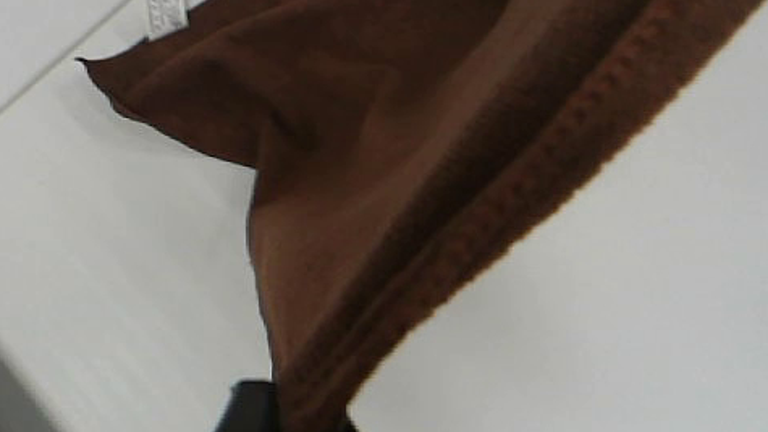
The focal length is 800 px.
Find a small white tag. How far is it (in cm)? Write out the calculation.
Position in the image: (164, 10)
Opposite edges: (147, 15), (188, 15)
Size in pixels = 188 - 147 = 41 px
Real size ≈ 2.8 cm
Distance from the camera = focal length · real size / size in pixels = 800 · 2.8 / 41 = 54.6 cm
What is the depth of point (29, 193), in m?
0.516
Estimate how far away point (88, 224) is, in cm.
50.4
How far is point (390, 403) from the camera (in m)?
0.446
